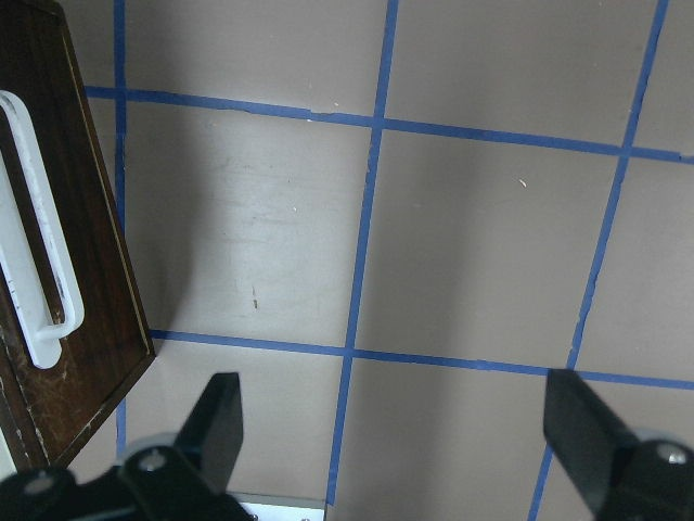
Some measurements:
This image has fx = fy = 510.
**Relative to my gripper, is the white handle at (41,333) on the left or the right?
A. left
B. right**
A

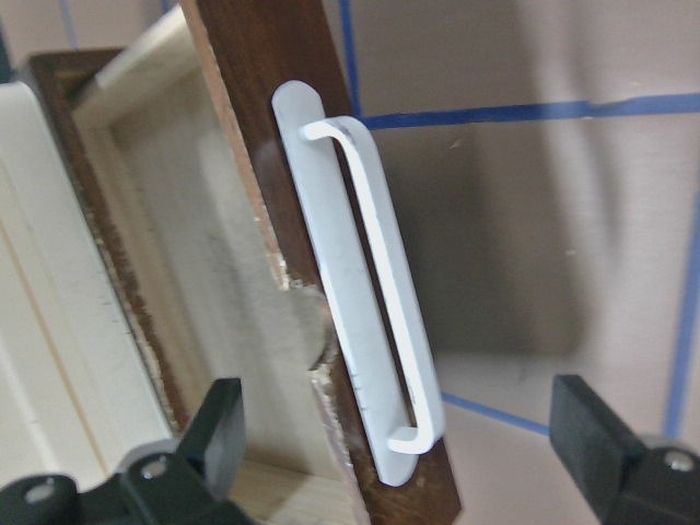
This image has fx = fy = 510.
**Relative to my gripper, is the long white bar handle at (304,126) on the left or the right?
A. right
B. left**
B

